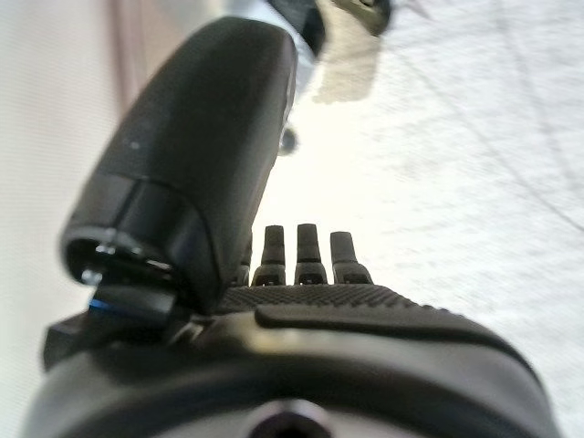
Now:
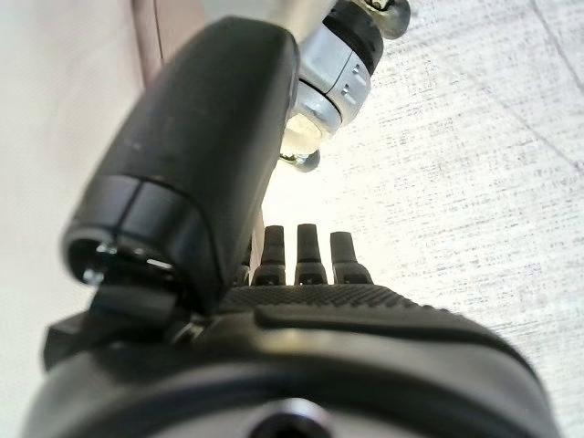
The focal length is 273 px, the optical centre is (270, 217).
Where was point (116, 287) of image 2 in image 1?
on the gripper
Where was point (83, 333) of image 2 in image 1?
on the gripper
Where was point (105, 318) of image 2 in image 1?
on the gripper
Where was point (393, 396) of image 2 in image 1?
on the gripper
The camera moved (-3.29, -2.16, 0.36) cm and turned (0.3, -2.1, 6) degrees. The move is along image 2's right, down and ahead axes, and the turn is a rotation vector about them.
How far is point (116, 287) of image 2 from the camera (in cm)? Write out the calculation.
In image 1: it moves with the camera, so can't triangulate
Depth by eye ≈ 5.2 cm
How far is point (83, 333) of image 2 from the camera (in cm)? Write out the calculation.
In image 1: it moves with the camera, so can't triangulate
Depth by eye ≈ 4.9 cm
